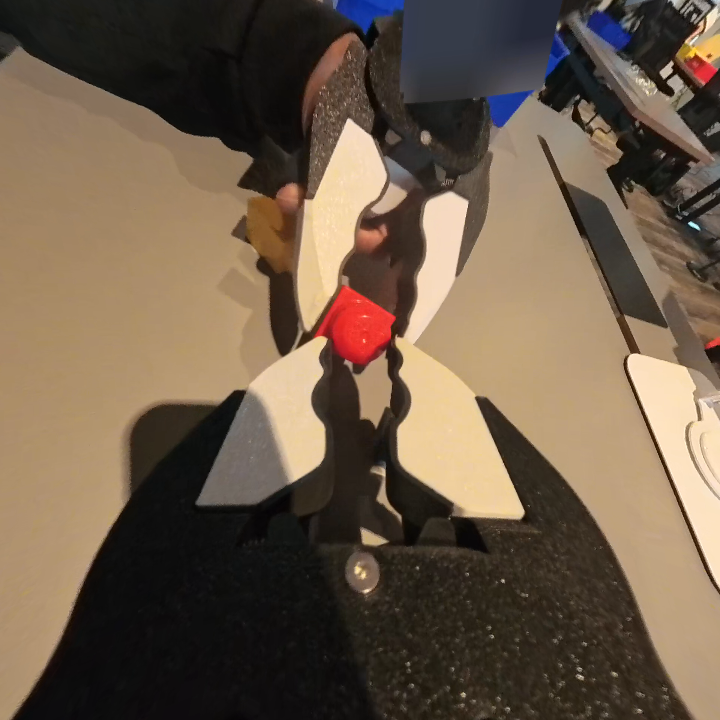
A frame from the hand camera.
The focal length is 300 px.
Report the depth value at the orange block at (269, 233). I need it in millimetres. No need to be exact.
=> 194
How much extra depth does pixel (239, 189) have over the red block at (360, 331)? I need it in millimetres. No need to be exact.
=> 99
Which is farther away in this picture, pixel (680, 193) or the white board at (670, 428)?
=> pixel (680, 193)
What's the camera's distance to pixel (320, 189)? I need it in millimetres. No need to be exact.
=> 130
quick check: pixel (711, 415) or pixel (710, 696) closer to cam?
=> pixel (710, 696)
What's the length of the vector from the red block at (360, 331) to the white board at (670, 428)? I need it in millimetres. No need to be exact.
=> 362
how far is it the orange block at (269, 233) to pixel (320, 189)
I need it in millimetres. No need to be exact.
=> 77
